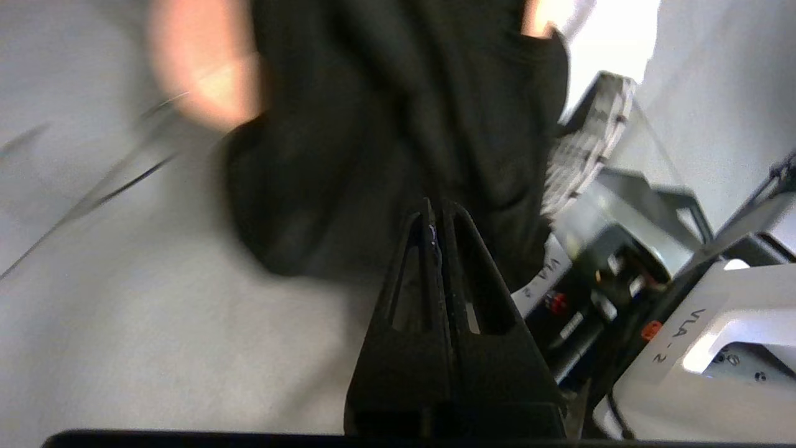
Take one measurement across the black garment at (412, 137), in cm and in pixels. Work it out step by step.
Actual size ≈ 23.3 cm
Endpoints: (242, 126), (550, 146)
Size in pixels = sqrt((550 - 242)^2 + (146 - 126)^2) = 309 px
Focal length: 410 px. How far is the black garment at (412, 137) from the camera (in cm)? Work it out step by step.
Depth = focal length * actual size / size in pixels = 410 * 23.3 / 309 = 30.9 cm
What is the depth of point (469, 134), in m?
0.309
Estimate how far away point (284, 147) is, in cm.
25.6
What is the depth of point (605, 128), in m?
0.391
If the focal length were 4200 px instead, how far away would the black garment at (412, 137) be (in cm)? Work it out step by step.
Depth = focal length * actual size / size in pixels = 4200 * 23.3 / 309 = 316.7 cm
